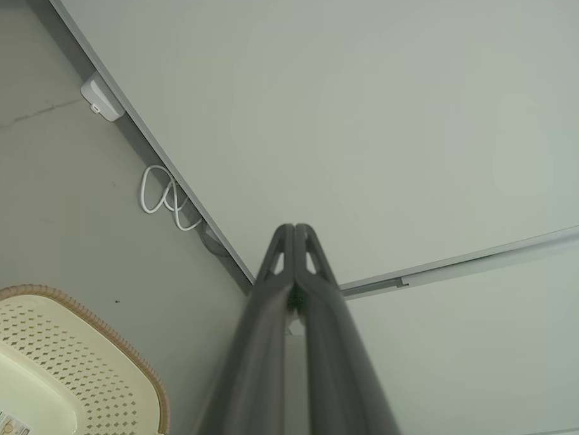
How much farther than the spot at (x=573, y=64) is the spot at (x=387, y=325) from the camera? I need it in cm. about 46.9 cm
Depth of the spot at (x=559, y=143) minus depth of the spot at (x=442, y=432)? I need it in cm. about -71.9 cm
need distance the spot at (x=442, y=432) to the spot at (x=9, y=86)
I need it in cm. about 183.7 cm
